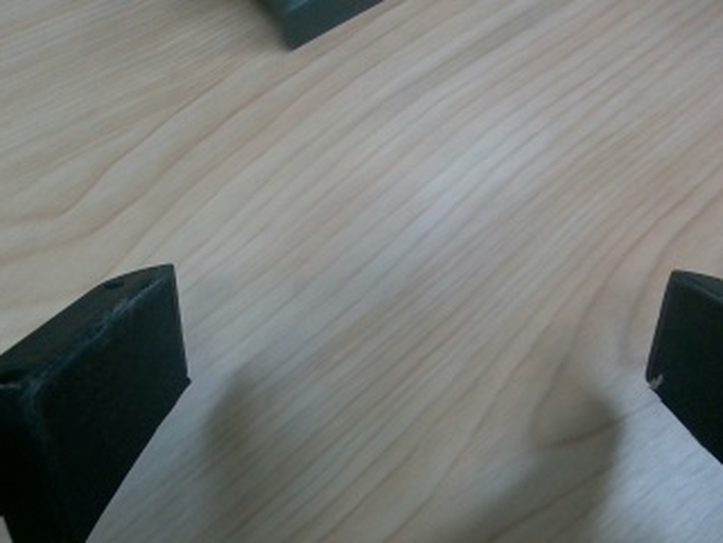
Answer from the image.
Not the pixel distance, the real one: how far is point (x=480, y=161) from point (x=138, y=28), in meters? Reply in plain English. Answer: The distance of point (x=480, y=161) from point (x=138, y=28) is about 0.120 meters.
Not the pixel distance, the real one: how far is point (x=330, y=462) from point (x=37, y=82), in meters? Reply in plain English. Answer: The distance of point (x=330, y=462) from point (x=37, y=82) is about 0.144 meters.
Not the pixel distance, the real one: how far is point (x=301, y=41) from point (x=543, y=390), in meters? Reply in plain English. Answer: The distance of point (x=301, y=41) from point (x=543, y=390) is about 0.123 meters.
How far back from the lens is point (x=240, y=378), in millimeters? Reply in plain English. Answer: The distance from the camera to point (x=240, y=378) is 108 millimeters.
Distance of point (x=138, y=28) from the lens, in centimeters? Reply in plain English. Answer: The estimated depth of point (x=138, y=28) from the camera is 16.1 centimeters.
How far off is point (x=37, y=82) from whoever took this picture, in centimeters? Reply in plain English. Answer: Point (x=37, y=82) appears at a camera distance of 15.1 centimeters.
